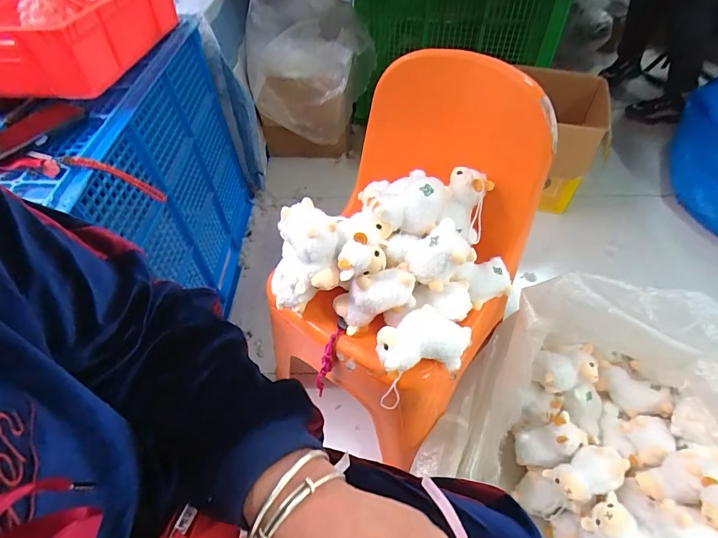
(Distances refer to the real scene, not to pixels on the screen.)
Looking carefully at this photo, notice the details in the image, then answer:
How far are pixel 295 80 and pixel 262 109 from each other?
12.4cm

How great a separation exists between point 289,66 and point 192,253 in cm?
58.3

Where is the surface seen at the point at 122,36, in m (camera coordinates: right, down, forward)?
(-0.382, -0.375, 0.627)

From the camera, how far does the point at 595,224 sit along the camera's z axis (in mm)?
1161

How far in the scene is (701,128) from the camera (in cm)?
120.6

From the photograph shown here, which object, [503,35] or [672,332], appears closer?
[672,332]

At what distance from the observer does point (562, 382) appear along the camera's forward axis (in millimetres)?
679

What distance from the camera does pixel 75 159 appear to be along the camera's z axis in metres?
0.494

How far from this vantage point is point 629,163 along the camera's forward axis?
135.8 cm

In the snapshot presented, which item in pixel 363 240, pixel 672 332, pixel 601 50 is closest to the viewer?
pixel 363 240

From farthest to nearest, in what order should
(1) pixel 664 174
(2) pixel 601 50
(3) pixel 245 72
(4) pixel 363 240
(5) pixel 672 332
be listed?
(2) pixel 601 50, (1) pixel 664 174, (3) pixel 245 72, (5) pixel 672 332, (4) pixel 363 240

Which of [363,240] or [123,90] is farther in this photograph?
[123,90]

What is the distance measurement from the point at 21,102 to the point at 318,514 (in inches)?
29.29

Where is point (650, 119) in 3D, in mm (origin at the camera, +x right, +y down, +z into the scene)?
(1102, -566, 1466)

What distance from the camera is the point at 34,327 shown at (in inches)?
8.40

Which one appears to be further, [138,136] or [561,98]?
[561,98]

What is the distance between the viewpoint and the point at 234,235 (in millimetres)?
1036

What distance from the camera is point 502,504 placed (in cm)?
34.5

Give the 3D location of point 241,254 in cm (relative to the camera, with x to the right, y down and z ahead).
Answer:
(-32.2, -4.1, 106.7)

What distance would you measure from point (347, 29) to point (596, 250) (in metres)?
0.968

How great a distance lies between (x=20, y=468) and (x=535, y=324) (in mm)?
585

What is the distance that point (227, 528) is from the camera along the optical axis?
28.3 centimetres

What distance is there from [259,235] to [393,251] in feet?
2.210
